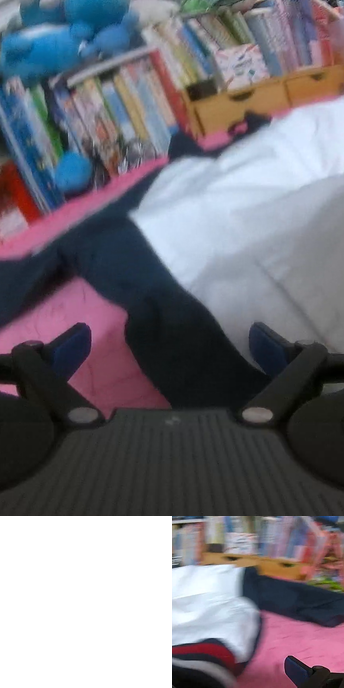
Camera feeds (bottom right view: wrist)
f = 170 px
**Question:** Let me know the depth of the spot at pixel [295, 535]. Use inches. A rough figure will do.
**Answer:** 28 inches or so.

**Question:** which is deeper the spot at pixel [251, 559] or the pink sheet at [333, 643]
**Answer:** the spot at pixel [251, 559]

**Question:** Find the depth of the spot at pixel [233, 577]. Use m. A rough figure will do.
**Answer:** Somewhere near 0.34 meters.

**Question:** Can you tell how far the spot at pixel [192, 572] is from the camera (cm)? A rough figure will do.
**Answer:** I'd estimate 35 centimeters.

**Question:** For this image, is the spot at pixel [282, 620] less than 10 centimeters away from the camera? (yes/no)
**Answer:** no

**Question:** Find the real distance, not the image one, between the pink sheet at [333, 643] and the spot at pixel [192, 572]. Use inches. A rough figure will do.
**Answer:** I'd say 13 inches.

